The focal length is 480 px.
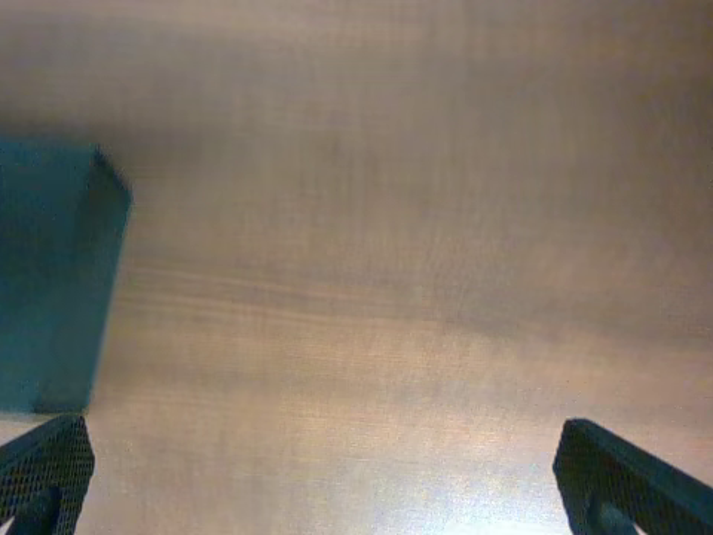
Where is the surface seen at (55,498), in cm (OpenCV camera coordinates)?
(-5.3, 4.1, 8.0)

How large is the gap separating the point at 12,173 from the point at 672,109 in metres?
0.577

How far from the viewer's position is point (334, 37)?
1.542 feet

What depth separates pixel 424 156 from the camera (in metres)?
0.443

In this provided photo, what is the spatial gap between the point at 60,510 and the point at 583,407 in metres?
0.395

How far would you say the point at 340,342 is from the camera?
386 mm

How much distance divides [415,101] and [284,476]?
1.134 feet

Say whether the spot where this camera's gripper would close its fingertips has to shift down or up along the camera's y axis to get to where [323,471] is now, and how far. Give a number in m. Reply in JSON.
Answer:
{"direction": "down", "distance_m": 0.118}

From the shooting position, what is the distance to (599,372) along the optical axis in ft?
1.327

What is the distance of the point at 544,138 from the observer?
0.463m

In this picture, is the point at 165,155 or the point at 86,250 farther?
the point at 165,155

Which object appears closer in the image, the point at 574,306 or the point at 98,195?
the point at 98,195

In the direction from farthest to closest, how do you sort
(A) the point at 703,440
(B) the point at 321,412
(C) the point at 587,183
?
(C) the point at 587,183 > (A) the point at 703,440 > (B) the point at 321,412

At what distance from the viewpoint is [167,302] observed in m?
0.378

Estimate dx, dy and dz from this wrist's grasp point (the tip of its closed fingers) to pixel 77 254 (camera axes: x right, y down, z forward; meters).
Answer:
(-0.178, -0.043, 0.212)

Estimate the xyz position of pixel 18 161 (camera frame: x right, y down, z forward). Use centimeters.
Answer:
(-23.1, -7.3, 31.1)

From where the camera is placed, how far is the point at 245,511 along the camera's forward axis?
1.128 ft

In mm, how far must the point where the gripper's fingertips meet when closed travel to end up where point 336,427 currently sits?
287

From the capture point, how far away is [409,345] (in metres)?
0.392

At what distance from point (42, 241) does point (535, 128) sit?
0.423 metres

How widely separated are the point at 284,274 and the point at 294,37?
0.239 m

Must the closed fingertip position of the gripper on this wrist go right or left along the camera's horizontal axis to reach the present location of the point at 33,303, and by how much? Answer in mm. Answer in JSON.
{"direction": "left", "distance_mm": 195}

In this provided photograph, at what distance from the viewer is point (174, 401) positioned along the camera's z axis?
0.358 meters

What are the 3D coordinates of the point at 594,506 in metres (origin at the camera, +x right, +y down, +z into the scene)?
(0.041, 0.041, 0.086)

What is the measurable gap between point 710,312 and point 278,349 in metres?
0.369

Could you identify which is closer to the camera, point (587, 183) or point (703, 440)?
point (703, 440)

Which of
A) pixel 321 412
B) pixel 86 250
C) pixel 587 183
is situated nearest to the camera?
pixel 86 250
